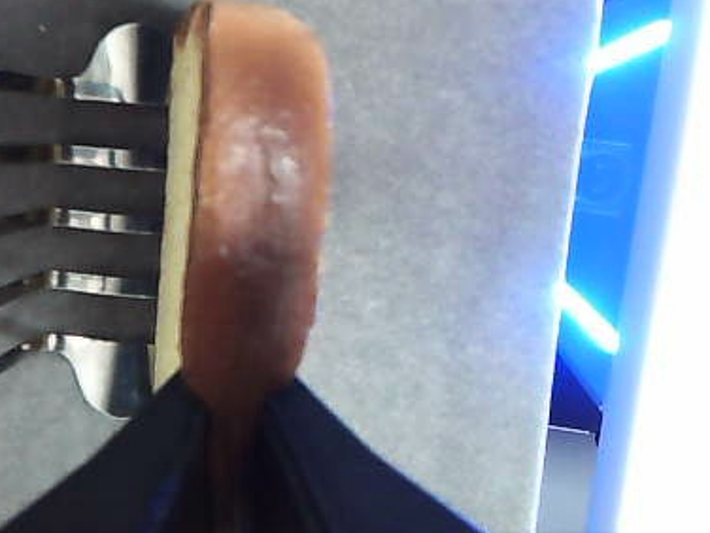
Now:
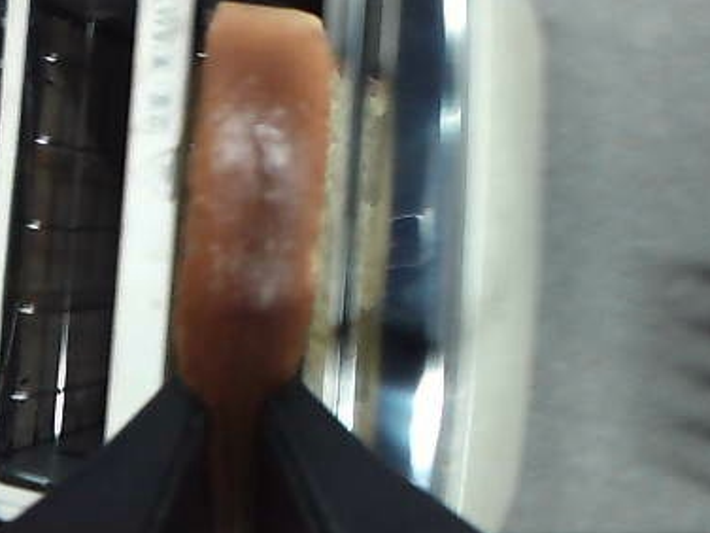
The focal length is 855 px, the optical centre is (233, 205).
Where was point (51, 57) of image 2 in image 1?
out of view
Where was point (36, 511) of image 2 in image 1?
on the gripper
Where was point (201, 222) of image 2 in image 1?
moved
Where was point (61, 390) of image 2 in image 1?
out of view
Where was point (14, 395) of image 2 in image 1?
out of view
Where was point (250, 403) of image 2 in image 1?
on the gripper
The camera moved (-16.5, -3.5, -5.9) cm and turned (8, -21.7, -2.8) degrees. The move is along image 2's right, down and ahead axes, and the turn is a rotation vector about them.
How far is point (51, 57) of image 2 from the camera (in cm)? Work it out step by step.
Same point in image 1: out of view, so can't triangulate
Depth by eye ≈ 25.5 cm
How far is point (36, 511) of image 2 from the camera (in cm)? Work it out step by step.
Same point in image 1: it moves with the camera, so can't triangulate
Depth by eye ≈ 8.6 cm
